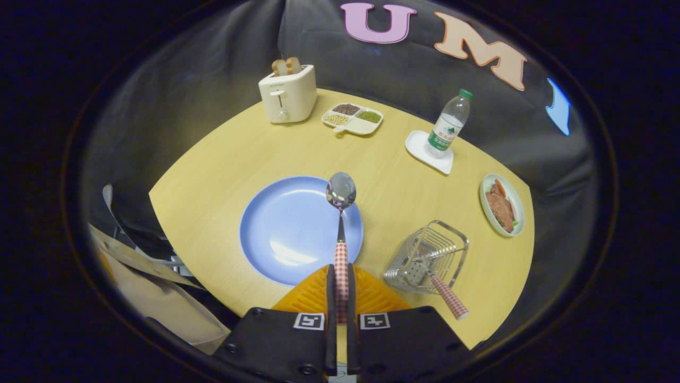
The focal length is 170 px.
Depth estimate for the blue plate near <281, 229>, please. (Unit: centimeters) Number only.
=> 29.0
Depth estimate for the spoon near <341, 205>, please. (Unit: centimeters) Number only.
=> 21.7
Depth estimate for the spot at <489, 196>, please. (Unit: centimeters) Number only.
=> 32.1
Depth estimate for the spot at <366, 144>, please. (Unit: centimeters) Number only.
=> 41.8
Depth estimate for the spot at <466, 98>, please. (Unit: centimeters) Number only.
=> 24.0
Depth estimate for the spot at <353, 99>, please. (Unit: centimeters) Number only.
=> 56.0
